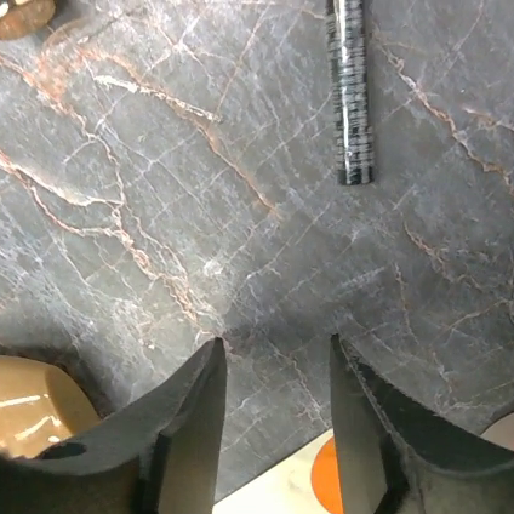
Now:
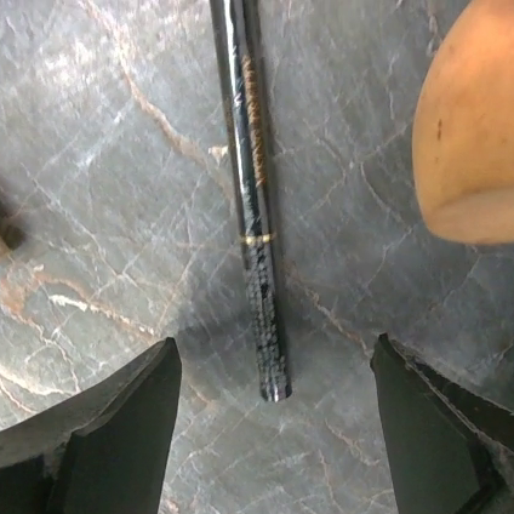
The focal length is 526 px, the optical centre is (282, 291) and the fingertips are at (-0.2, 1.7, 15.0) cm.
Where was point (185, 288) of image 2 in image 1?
[251, 59]
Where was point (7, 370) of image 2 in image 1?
[44, 176]
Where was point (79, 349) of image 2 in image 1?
[126, 145]
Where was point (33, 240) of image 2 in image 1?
[78, 4]
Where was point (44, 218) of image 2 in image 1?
out of view
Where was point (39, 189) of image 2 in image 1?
out of view
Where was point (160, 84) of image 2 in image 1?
out of view
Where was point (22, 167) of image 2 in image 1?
out of view
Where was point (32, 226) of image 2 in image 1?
out of view
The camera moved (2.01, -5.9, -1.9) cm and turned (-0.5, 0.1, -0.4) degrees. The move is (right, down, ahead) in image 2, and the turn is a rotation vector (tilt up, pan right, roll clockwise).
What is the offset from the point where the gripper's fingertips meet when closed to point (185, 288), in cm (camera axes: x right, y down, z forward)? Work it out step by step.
Same point in image 1: (251, 59)
Lens distortion: small
Corrected for the turn = (251, 59) rotated by (0.5, -0.1, 0.4) degrees = (252, 53)
Parallax in y = 53 - 288 = -235 px
Pixels from centre = 53 - 291 = -238 px
Depth = (focal length * move down - pixels from centre * move ahead) / parallax = (526 * (-5.9) - (-238) * (-1.9)) / (-235) = (-3103.4 - 452.2) / (-235) = -3555.6 / (-235) = 15.1 cm
Right of the camera = (x - centre x) * depth / focal length = (185 - 282) * 15.1 / 526 = -2.8 cm
Down from the camera = (y - centre y) * depth / focal length = (288 - 291) * 15.1 / 526 = -0.1 cm
From the fingertips = (right, down, depth) - fingertips = (-2.8, -0.1, 15.1) - (-0.2, 1.7, 15.0) = (-2.6, -1.8, 0.1) cm
Between the fingers? maybe
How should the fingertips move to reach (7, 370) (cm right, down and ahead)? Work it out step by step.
Same point in image 1: (44, 176)
Lens distortion: small
Corrected for the turn = (44, 176) rotated by (0.5, -0.1, 0.4) degrees = (43, 169)
Parallax in y = 169 - 370 = -201 px
Pixels from centre = 169 - 291 = -122 px
Depth = (focal length * move down - pixels from centre * move ahead) / parallax = (526 * (-5.9) - (-122) * (-1.9)) / (-201) = (-3103.4 - 231.8) / (-201) = -3335.2 / (-201) = 16.6 cm
Right of the camera = (x - centre x) * depth / focal length = (7 - 282) * 16.6 / 526 = -8.7 cm
Down from the camera = (y - centre y) * depth / focal length = (370 - 291) * 16.6 / 526 = 2.5 cm
From the fingertips = (right, down, depth) - fingertips = (-8.7, 2.5, 16.6) - (-0.2, 1.7, 15.0) = (-8.5, 0.8, 1.6) cm
Between the fingers? no
